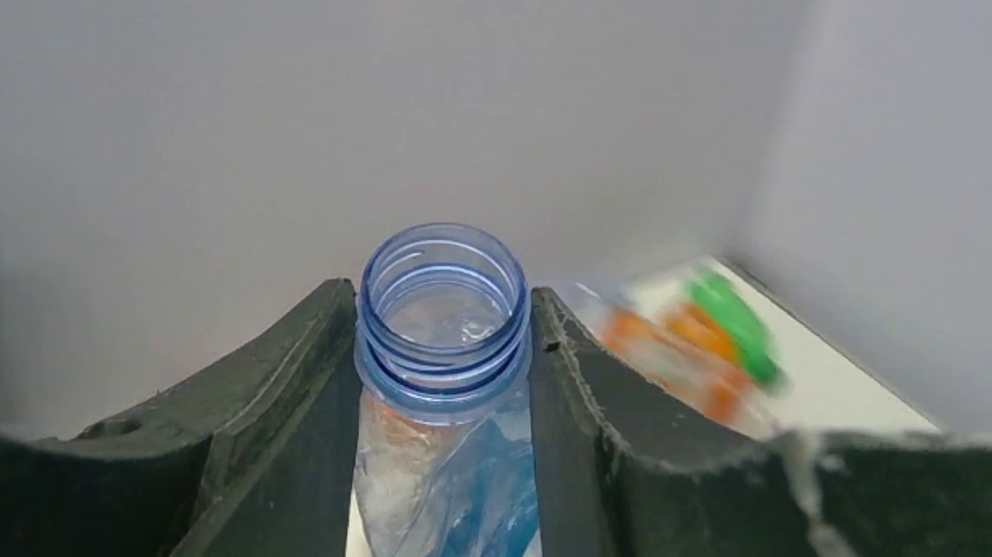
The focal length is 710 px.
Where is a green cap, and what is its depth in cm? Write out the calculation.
Pixel: (716, 297)
Edge pixels: (702, 276), (777, 378)
Apparent size = √((777 − 702)² + (378 − 276)²) = 127 px
Physical size ≈ 14.9 cm
Distance from the camera = focal length × physical size / apparent size = 710 × 14.9 / 127 = 83.3 cm
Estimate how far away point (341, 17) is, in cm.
57.6
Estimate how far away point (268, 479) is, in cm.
7.9
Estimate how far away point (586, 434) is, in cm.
7.3
